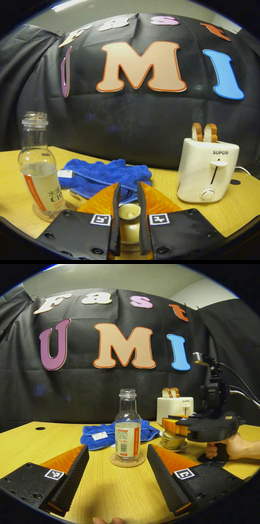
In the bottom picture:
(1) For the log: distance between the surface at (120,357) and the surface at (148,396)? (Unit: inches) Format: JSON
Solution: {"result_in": 11.9}
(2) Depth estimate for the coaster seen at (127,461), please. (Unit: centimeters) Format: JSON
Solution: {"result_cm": 25.0}
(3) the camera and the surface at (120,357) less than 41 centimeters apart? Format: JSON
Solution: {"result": false}
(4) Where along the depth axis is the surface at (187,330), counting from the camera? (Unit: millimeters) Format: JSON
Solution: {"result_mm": 702}
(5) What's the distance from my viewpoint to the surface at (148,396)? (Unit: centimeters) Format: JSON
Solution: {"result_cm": 66.9}
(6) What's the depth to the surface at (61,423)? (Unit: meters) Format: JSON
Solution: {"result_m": 0.588}
